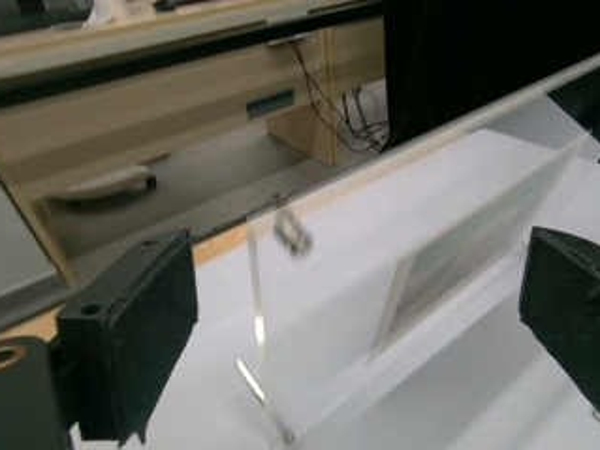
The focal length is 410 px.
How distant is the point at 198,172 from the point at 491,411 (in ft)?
6.115

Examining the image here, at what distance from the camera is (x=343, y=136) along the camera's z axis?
195.7cm

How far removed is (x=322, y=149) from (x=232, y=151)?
0.531m

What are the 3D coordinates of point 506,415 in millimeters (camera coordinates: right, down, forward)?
(151, 138, 290)

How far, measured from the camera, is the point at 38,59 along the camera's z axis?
1.061m

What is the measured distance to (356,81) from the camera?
1.766m

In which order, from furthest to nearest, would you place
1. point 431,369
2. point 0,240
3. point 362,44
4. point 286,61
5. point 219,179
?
point 219,179 > point 362,44 > point 286,61 > point 0,240 > point 431,369

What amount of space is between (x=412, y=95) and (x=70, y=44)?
1015 mm

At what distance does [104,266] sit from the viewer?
1.505m

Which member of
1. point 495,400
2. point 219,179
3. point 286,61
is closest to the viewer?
point 495,400

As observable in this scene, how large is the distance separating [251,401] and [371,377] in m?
0.098

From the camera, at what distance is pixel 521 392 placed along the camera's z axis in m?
0.302

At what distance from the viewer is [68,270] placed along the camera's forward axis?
4.650ft

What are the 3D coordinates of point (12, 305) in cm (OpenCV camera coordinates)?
(-89.6, 25.2, 129.6)

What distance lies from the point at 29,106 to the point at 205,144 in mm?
1135

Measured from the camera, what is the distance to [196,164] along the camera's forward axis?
2.066 metres

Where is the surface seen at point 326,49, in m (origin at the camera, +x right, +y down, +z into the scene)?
(0.105, -0.689, 1.602)

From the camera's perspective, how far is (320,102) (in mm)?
1734

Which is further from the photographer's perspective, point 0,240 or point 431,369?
point 0,240

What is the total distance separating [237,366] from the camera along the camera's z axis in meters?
0.354

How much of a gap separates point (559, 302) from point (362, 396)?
262 mm

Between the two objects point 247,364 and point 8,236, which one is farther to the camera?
point 8,236

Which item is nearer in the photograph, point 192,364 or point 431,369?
point 431,369
